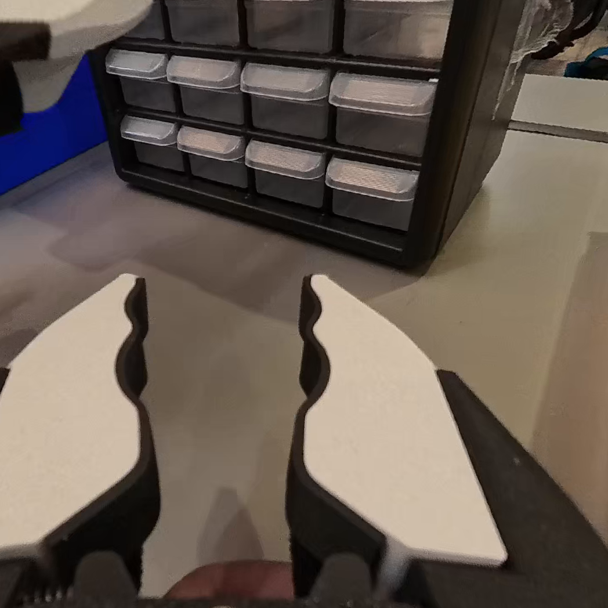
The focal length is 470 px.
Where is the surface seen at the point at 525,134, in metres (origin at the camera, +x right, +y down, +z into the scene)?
(0.193, -0.153, 0.469)

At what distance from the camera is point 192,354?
0.243 m

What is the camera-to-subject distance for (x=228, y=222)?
34.6 centimetres

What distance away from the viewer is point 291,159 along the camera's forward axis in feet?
0.978

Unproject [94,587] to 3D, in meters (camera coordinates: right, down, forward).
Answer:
(-0.026, 0.034, 0.052)

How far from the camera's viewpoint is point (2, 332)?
24.9 centimetres

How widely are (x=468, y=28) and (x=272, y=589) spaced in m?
0.234

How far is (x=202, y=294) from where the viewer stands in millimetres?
282

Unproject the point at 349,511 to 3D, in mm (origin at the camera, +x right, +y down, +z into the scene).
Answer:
(6, 29, 67)

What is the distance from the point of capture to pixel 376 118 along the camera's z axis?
0.871 feet

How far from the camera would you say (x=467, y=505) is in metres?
0.071

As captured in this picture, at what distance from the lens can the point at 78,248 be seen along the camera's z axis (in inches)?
12.49

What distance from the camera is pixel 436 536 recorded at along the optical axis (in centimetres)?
6.6
